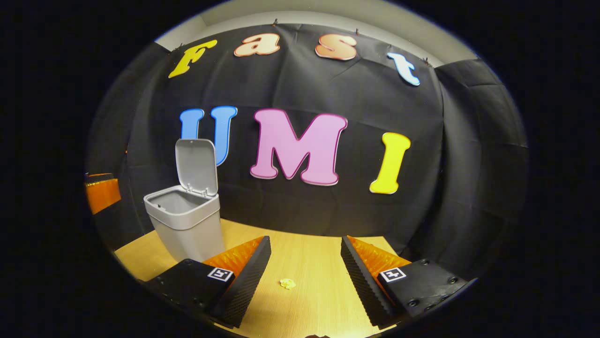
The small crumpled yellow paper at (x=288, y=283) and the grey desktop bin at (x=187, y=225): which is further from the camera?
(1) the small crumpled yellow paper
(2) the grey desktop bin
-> (1)
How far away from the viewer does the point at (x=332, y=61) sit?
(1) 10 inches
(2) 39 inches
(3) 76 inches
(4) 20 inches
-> (4)
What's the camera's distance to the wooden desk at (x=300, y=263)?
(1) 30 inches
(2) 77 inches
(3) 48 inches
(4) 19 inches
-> (4)
